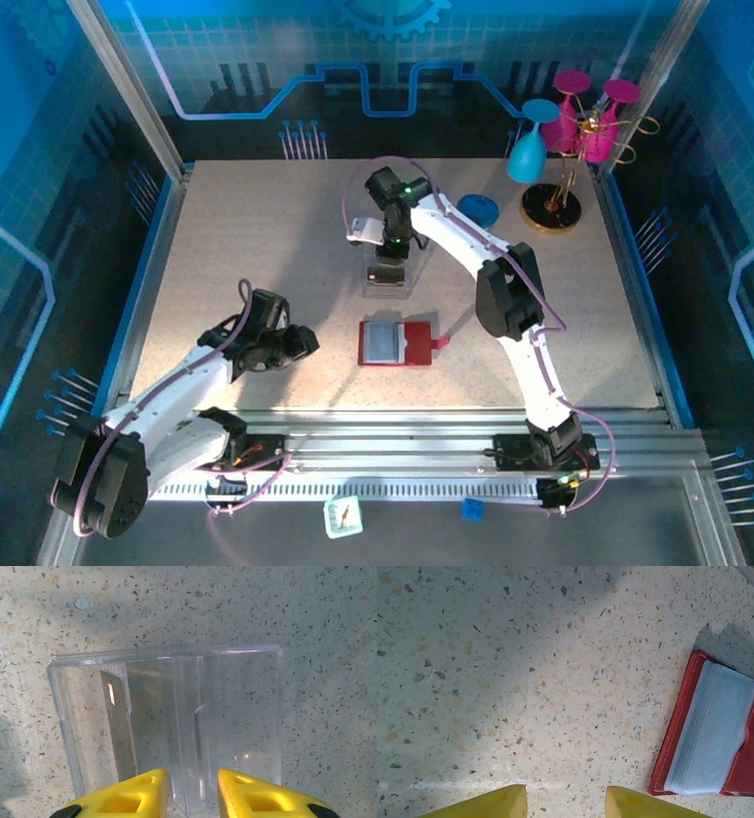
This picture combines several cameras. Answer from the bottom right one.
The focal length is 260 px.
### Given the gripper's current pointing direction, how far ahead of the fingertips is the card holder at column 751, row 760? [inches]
4.9 in.

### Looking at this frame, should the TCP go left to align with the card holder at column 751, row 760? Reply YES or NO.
NO

